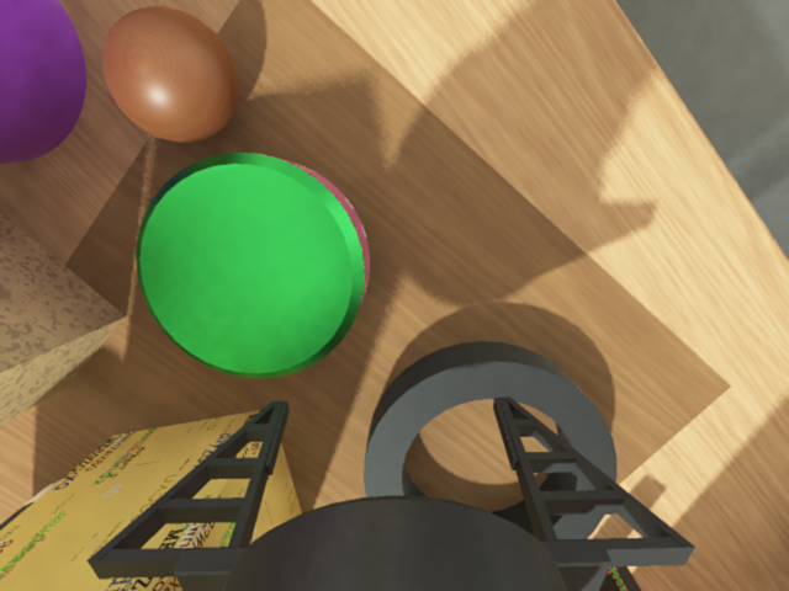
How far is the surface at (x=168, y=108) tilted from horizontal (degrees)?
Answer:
40 deg
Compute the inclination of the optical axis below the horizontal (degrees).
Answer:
76 deg
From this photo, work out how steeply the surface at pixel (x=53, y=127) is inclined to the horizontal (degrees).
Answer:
81 deg
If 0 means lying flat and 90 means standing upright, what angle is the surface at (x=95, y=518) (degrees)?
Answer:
90 deg
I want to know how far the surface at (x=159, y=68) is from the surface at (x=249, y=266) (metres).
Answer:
0.067 m
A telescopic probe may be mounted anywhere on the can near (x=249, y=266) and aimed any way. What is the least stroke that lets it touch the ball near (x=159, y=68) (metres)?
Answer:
0.009 m
